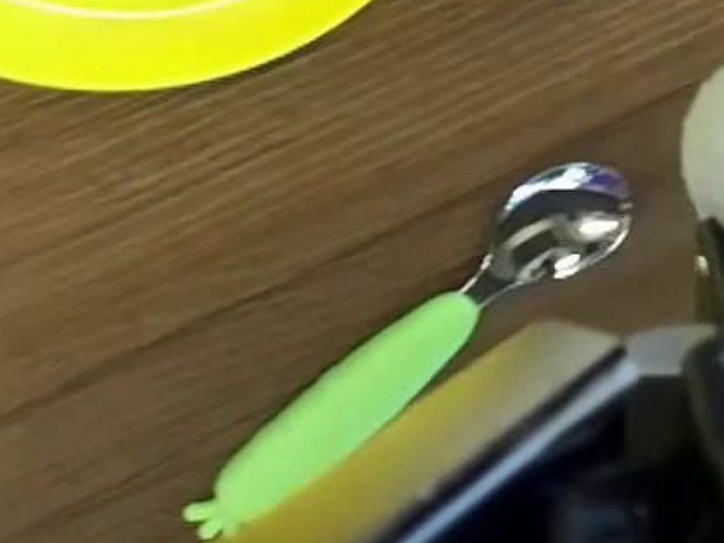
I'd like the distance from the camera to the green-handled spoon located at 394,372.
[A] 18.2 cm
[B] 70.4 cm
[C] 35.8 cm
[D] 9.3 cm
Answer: [C]
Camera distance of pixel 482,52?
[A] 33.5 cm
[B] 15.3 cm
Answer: [A]
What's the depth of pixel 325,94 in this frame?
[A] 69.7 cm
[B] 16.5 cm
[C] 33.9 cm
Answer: [C]
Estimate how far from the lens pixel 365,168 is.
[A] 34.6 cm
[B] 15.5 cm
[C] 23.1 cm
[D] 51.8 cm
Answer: [A]
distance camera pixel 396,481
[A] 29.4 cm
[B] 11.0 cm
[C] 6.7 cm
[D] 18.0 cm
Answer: [B]
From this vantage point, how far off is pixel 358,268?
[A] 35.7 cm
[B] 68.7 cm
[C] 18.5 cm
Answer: [A]
